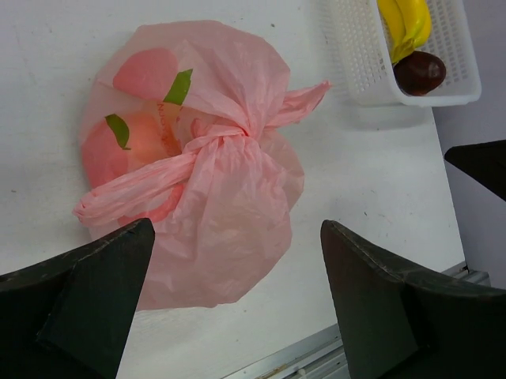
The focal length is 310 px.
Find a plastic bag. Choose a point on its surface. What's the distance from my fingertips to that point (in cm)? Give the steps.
Where the fingertips would meet: at (235, 227), depth ≈ 14.9 cm
Plastic bag: at (206, 167), depth ≈ 24.9 cm
Forward = object depth - fingertip depth = 24.9 - 14.9 = 10.0 cm
Right of the fingertips ≈ -2.7 cm
Down from the fingertips ≈ -3.7 cm
Straight-line distance = sqrt(forward^2 + right^2 + down^2) = sqrt(10.0^2 + (-2.7)^2 + (-3.7)^2) = 11.0 cm
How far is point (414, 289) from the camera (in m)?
0.068
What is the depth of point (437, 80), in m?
0.565
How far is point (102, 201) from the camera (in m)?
0.222
